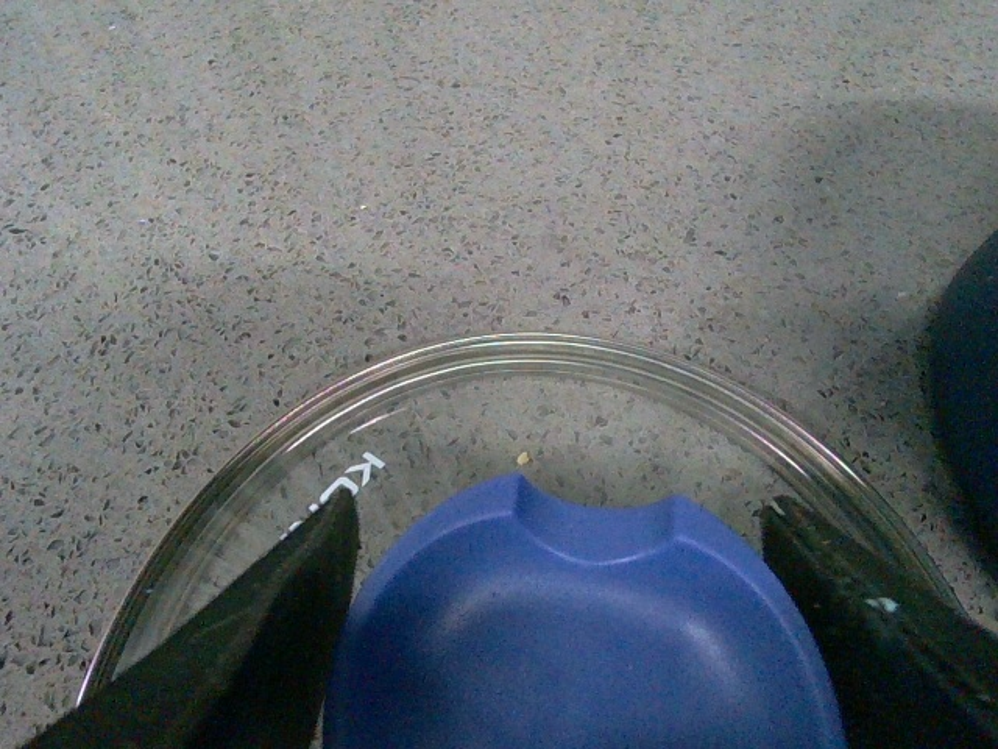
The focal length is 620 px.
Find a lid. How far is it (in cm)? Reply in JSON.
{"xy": [527, 617], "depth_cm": 8.1}
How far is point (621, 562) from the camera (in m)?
0.08
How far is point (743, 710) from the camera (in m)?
0.07
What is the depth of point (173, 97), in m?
0.23
